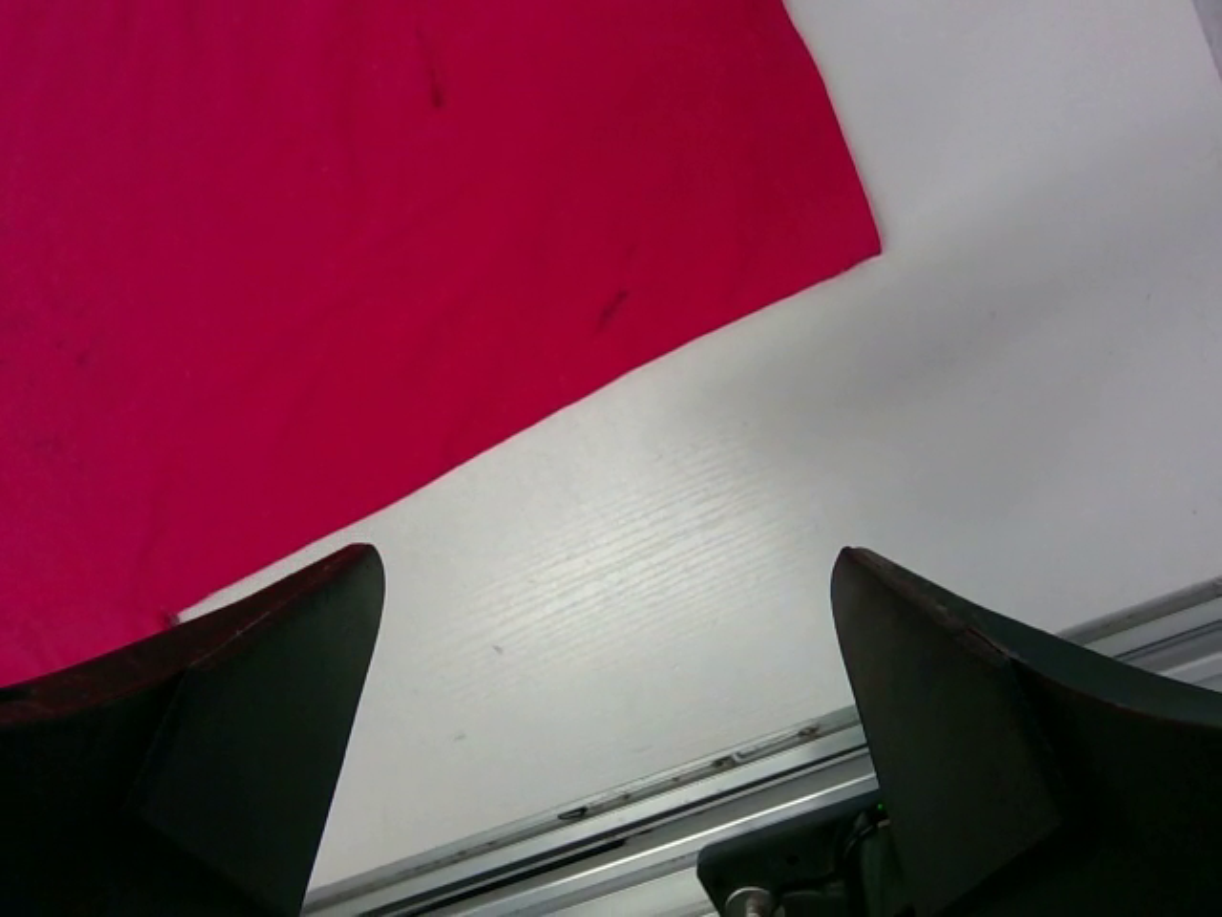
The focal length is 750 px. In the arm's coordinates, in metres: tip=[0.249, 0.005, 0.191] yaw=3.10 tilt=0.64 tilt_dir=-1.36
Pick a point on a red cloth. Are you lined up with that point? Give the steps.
Red cloth: pixel (325, 243)
Where the gripper would land, going straight down: (677, 392)
Gap right in the picture ≈ -0.160 m
Gap up in the picture ≈ 0.062 m
Picture right, in the arm's axes = (cos(yaw), sin(yaw)) = (cos(3.10), sin(3.10)) = (-0.999, 0.042)
Picture up, in the arm's axes = (-sin(yaw), cos(yaw)) = (-0.042, -0.999)
Move = gap right × picture right + gap up × picture up = -0.160 × (-0.999, 0.042) + 0.062 × (-0.042, -0.999) = (0.157, -0.069) m
New position = tip + move = (0.249, 0.005) + (0.157, -0.069) = (0.406, -0.064) m
Distance to move = √(0.157² + (-0.069)²) = 0.171 m
Lined up (within 0.02 m)? 0.171 ≥ 0.02, so no
